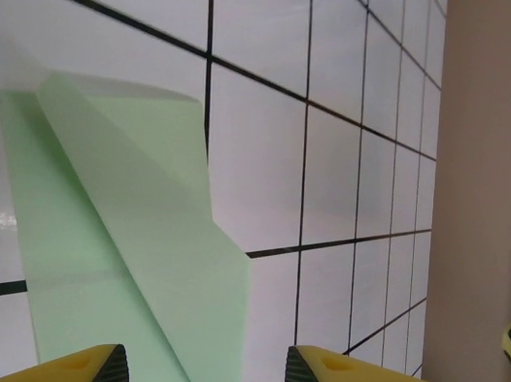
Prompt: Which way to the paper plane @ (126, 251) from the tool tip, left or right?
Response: left

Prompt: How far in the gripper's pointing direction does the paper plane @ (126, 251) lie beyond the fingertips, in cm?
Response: 6.6

